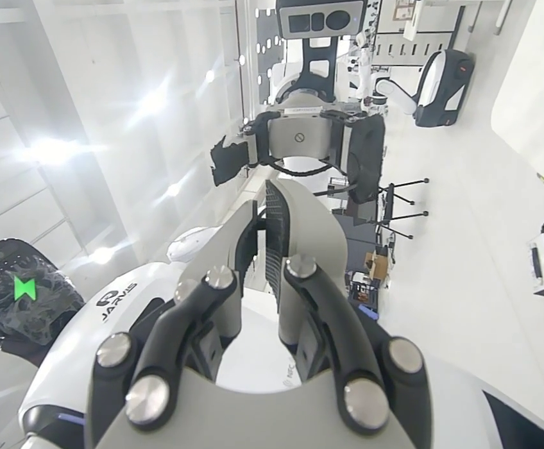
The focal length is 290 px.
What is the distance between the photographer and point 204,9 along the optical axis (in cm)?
515.4

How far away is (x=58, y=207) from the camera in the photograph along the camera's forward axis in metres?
3.478

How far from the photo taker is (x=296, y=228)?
113 millimetres

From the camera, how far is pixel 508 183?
71.07 inches

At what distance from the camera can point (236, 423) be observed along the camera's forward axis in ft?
0.220

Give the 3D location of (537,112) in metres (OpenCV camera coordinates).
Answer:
(0.413, -0.177, 0.451)

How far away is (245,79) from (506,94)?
24.376 ft

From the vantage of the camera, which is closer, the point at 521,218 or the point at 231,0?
the point at 521,218

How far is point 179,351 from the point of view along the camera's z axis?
79mm

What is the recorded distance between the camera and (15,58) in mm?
2776

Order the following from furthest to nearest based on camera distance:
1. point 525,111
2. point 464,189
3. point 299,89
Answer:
point 464,189, point 525,111, point 299,89

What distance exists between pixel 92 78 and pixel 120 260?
274.2 centimetres

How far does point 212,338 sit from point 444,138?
11.558ft

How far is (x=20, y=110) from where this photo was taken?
291.0cm

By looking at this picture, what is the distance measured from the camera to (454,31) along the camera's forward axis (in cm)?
276.6

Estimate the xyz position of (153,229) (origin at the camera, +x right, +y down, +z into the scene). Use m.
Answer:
(-2.206, 0.066, 5.215)

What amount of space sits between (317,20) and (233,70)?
24.034ft

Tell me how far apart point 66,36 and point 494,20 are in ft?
13.652

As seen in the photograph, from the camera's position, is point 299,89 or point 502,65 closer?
point 299,89

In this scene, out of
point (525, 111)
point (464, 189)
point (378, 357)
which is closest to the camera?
point (378, 357)

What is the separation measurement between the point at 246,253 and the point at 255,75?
802.0 cm

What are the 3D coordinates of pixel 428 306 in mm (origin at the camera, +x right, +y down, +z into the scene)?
(1457, 746, 2825)

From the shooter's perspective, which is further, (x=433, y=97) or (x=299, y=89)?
(x=433, y=97)
